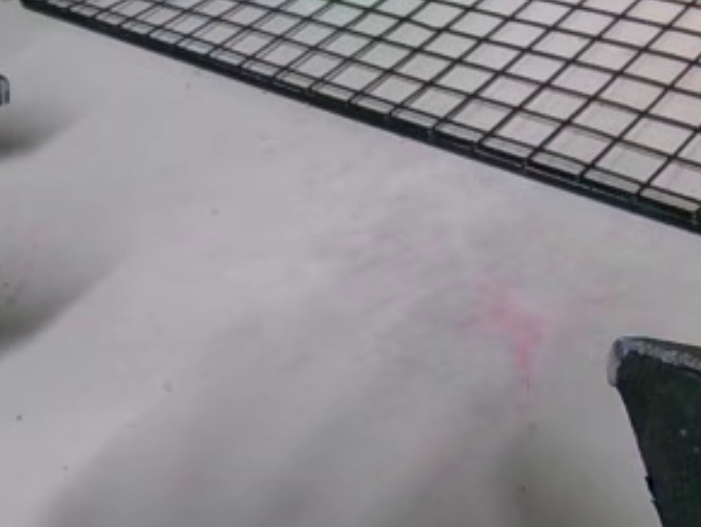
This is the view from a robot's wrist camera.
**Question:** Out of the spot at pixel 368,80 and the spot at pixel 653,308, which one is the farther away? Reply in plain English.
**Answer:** Ranking the spot at pixel 368,80 and the spot at pixel 653,308 by depth, the farther comes out as the spot at pixel 368,80.

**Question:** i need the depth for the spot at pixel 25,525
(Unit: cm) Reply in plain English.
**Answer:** The spot at pixel 25,525 has a depth from the camera of 15.5 centimeters.

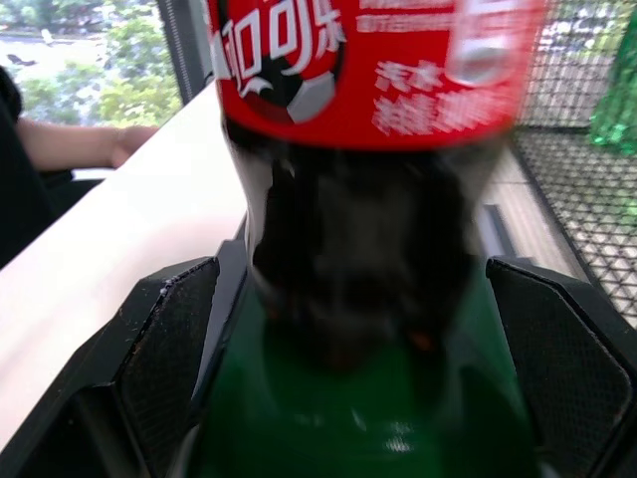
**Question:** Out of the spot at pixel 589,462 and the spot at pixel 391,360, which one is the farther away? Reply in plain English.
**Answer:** Ranking the spot at pixel 589,462 and the spot at pixel 391,360 by depth, the farther comes out as the spot at pixel 391,360.

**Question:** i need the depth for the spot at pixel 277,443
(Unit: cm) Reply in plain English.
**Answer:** The spot at pixel 277,443 has a depth from the camera of 9.0 centimeters.

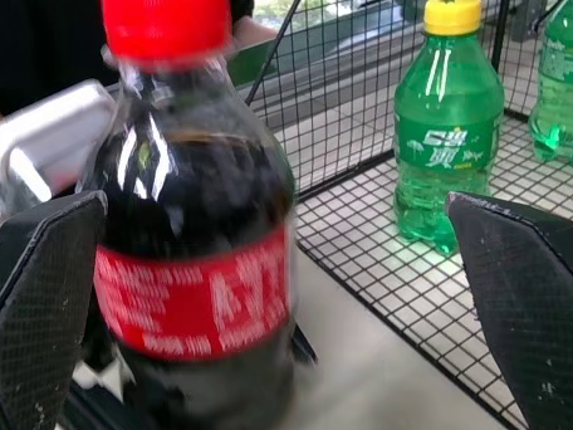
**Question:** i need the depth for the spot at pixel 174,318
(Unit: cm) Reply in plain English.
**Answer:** The spot at pixel 174,318 has a depth from the camera of 13.9 centimeters.

